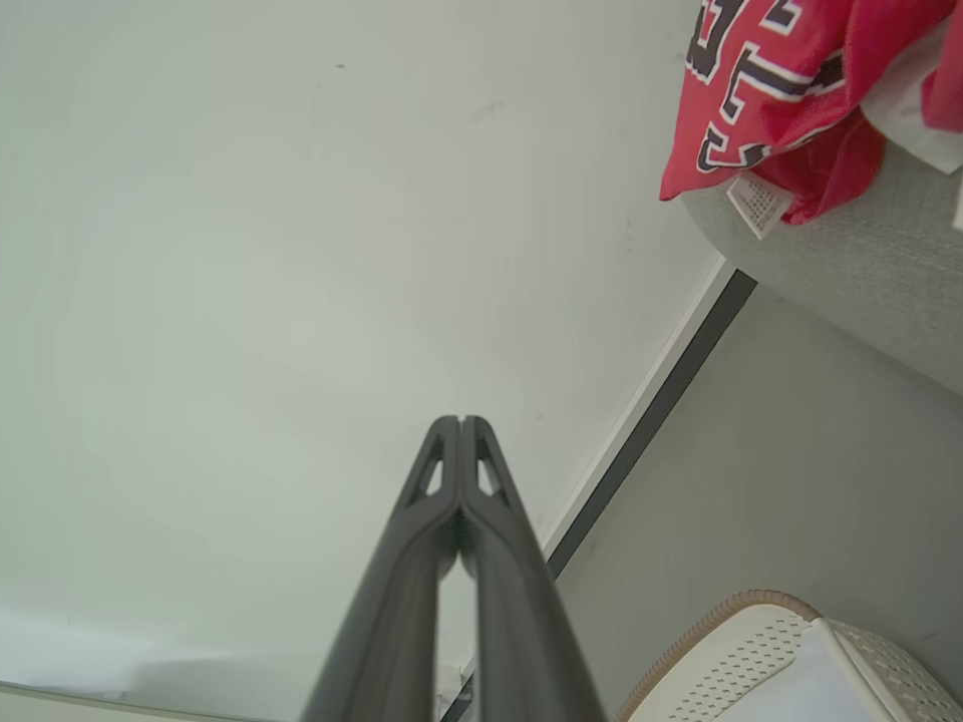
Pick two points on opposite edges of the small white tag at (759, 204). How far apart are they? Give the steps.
True size ≈ 2.6 cm
Opposite edges: (732, 181), (778, 220)
Size in pixels = √((778 - 732)² + (220 - 181)²) = 60 px
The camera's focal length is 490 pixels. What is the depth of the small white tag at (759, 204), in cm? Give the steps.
Depth = focal length × true size / size in pixels = 490 × 2.6 / 60 = 21.2 cm
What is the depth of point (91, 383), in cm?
65.1
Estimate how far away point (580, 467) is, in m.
0.793
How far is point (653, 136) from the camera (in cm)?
55.7
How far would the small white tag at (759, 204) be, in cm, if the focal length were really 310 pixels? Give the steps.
Depth = focal length × true size / size in pixels = 310 × 2.6 / 60 = 13.4 cm
